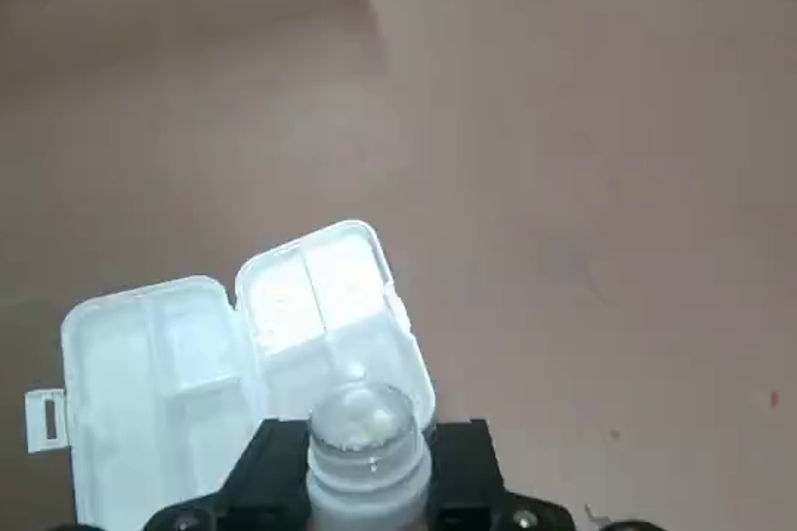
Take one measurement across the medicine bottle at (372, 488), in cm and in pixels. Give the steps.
Real size ≈ 2.6 cm
Edge pixels: (308, 490), (429, 487)
Size in pixels = √((429 − 308)² + (490 − 487)²) = 121 px
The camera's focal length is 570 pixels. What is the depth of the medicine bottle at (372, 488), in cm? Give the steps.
Distance = focal length × real size ÷ size in pixels = 570 × 2.6 ÷ 121 = 12.2 cm
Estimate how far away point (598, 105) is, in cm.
33.5
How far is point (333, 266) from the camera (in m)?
0.281
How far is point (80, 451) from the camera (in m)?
0.240
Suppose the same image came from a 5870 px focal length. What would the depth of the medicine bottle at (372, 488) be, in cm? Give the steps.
Distance = focal length × real size ÷ size in pixels = 5870 × 2.6 ÷ 121 = 126.1 cm
